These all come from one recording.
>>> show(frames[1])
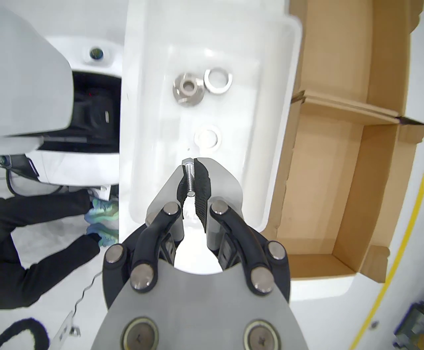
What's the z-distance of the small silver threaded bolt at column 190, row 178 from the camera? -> 0.123 metres.
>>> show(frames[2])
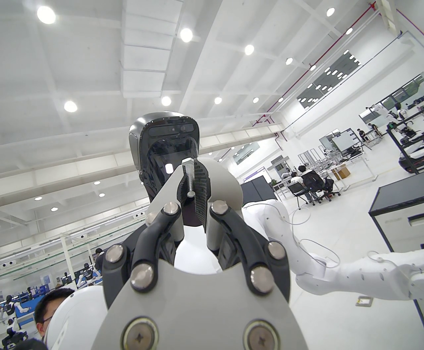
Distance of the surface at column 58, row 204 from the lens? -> 4.954 metres.
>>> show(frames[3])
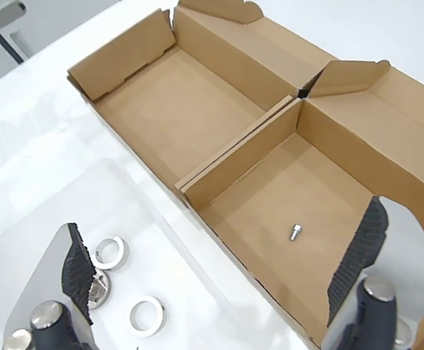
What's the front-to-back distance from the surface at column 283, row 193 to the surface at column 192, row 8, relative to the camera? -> 0.176 metres.
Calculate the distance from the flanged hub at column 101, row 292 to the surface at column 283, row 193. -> 0.281 metres.
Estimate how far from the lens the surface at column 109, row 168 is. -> 0.362 metres.
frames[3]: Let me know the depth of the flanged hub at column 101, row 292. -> 0.369 metres.
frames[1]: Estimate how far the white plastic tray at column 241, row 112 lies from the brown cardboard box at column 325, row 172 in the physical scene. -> 0.223 metres.
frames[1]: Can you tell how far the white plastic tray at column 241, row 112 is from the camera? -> 0.296 metres.
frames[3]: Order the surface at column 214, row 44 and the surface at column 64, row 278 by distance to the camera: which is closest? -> The surface at column 64, row 278.
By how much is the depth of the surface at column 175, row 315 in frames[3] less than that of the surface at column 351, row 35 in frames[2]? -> 4.248 metres.
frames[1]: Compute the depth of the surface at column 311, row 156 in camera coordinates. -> 0.319 metres.
